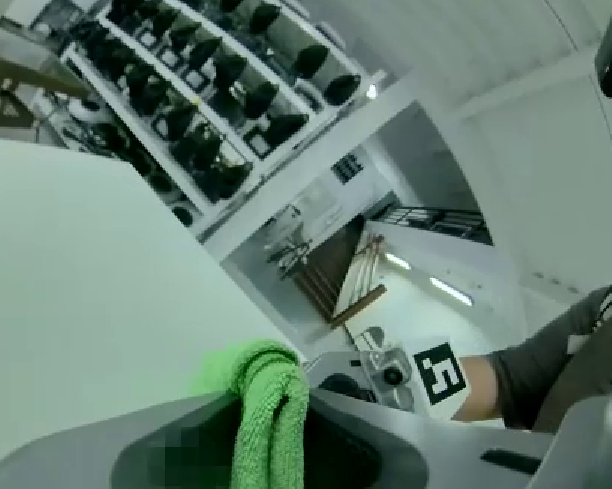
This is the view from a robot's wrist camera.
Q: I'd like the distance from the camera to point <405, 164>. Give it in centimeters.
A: 628.7 cm.
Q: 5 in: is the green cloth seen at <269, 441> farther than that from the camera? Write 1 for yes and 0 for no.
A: 0
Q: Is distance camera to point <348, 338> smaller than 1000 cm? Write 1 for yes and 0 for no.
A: 1
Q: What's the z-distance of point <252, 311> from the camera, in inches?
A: 17.3 in.
